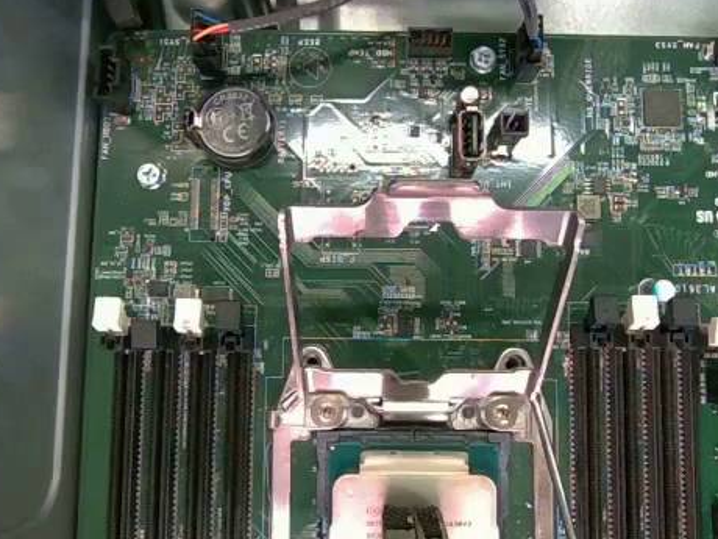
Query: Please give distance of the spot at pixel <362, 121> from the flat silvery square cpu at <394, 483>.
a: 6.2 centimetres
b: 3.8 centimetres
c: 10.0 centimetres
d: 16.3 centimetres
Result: c
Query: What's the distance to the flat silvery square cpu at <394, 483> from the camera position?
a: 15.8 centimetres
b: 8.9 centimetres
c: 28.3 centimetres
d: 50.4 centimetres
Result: a
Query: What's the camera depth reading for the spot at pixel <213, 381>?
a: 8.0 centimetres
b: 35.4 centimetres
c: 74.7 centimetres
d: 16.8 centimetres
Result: d
